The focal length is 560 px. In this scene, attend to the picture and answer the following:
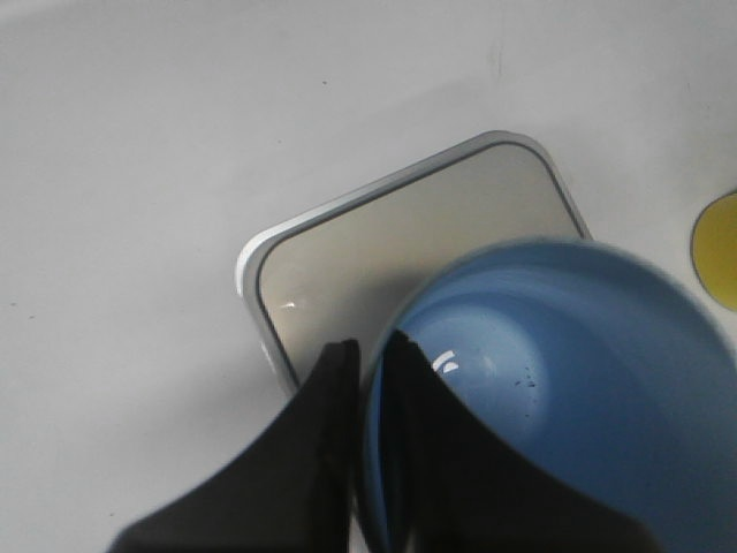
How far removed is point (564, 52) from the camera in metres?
0.290

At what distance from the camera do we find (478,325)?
7.92 inches

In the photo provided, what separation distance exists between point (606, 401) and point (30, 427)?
8.50 inches

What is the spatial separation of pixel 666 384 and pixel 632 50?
20.1cm

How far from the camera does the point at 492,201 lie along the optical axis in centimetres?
23.3

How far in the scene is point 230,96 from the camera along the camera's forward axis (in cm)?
25.8

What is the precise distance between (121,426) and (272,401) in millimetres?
61

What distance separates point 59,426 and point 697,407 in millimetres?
228

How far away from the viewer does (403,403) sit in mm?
93

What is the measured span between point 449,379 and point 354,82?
0.481ft

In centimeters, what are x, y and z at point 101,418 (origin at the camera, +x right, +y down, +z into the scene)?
(-10.9, 6.8, 23.2)

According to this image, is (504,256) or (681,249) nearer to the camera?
(504,256)

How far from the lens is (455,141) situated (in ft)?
0.892

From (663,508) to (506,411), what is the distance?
0.055 metres

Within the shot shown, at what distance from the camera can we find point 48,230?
23.8 centimetres

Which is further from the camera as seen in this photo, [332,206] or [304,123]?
[304,123]

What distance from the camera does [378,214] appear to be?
0.736ft

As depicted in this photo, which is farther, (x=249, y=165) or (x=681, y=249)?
(x=681, y=249)

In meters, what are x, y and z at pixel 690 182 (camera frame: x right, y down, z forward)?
(0.164, -0.035, 0.291)

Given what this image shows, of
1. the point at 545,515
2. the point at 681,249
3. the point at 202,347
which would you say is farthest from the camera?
the point at 681,249

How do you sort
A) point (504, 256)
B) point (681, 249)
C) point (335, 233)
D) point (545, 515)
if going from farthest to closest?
point (681, 249)
point (335, 233)
point (504, 256)
point (545, 515)

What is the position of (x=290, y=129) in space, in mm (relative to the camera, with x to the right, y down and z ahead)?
(-36, -56, 260)

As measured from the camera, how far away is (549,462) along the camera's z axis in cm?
18.3
